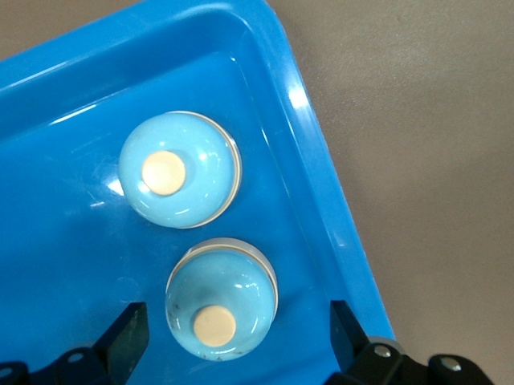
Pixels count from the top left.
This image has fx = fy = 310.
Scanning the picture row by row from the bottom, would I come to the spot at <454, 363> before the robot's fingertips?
yes
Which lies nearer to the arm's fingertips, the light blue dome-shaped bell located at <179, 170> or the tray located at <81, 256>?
light blue dome-shaped bell
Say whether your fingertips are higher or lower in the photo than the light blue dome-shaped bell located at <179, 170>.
lower
